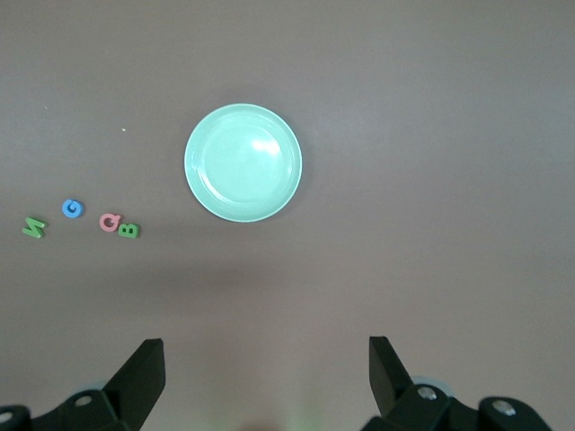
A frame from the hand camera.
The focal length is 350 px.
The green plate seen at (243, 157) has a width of 0.198 metres.
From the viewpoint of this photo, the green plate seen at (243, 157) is 0.610 metres away.
